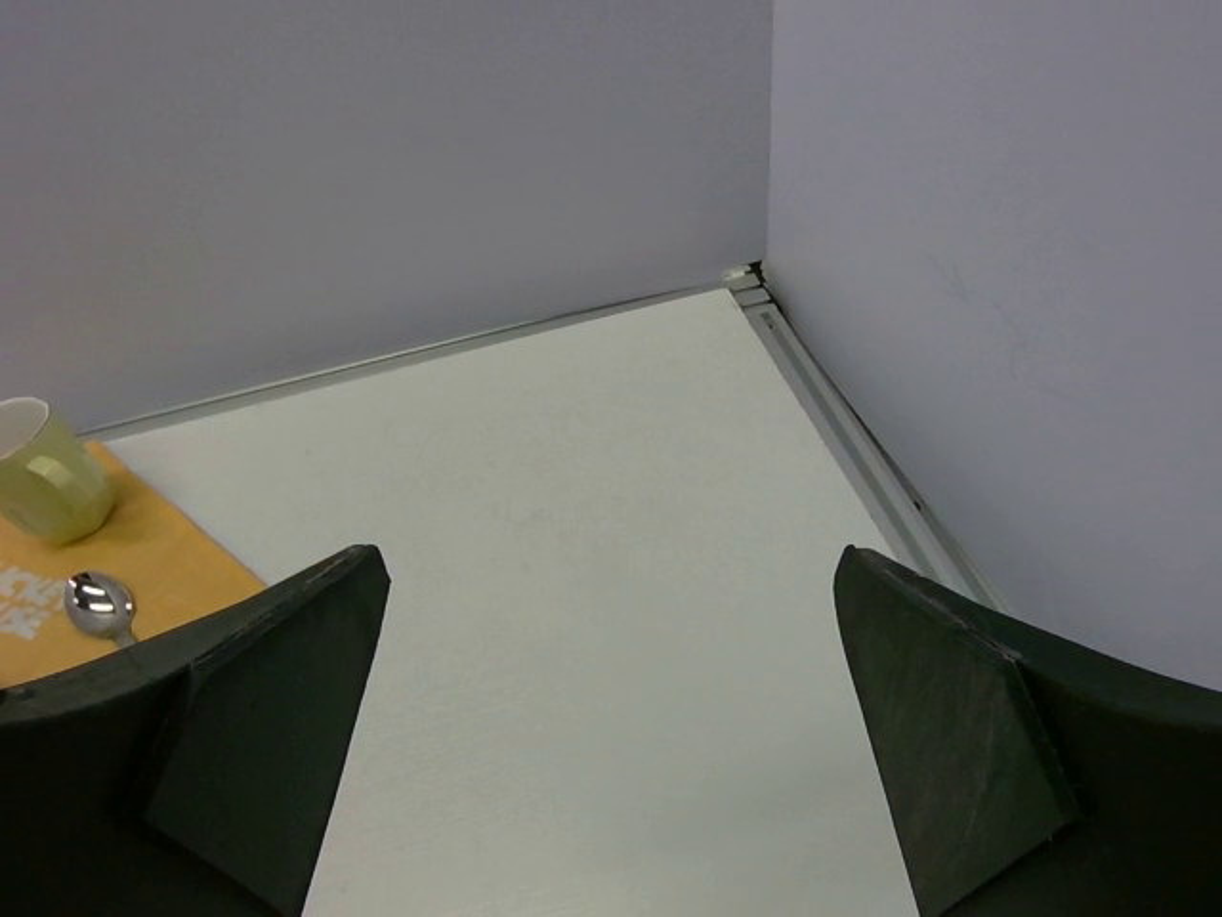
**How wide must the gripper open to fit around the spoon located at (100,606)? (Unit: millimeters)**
I'd say 53 mm.

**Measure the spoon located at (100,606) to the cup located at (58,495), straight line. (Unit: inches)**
About 4.0 in.

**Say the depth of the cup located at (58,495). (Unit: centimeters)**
Around 60.7 cm.

